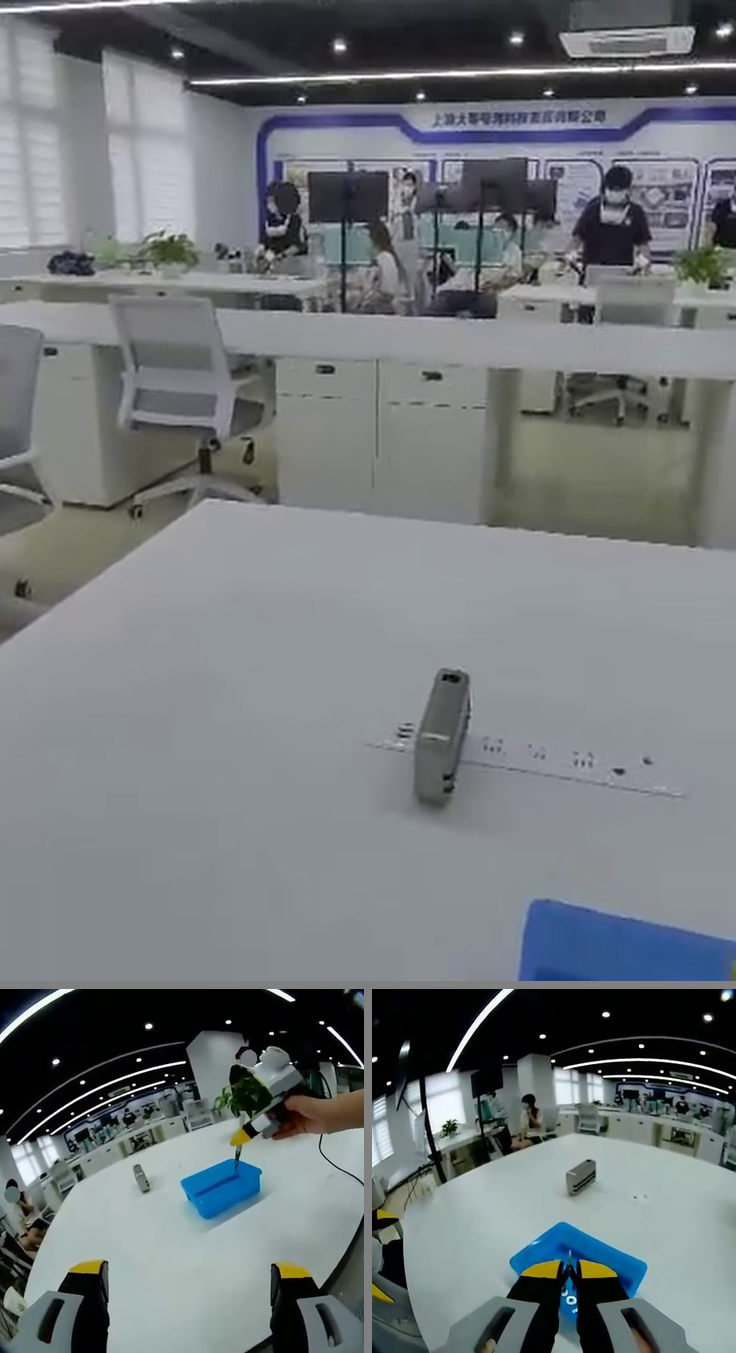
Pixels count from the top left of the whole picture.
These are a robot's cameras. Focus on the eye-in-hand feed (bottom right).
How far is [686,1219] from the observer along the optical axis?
27.9cm

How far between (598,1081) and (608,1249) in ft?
23.484

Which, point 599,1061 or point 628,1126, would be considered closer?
point 628,1126

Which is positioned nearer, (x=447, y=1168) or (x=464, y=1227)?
(x=464, y=1227)

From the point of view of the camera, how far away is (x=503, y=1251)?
27.9 cm

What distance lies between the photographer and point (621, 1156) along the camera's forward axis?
67.2cm

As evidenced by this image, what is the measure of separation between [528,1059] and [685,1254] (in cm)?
457.8

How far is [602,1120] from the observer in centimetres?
284.0

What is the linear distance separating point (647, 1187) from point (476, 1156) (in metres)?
2.613

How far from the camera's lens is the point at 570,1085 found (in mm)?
5560

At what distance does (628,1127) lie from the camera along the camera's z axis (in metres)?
2.352

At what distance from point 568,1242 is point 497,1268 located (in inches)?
5.68

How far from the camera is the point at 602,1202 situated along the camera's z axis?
393 mm

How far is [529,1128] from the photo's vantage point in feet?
7.508

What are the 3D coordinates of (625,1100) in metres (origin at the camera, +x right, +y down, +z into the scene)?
(2.410, -2.488, 4.796)

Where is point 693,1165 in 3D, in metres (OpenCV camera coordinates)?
(0.642, -0.042, 0.540)

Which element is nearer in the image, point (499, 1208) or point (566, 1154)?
point (499, 1208)
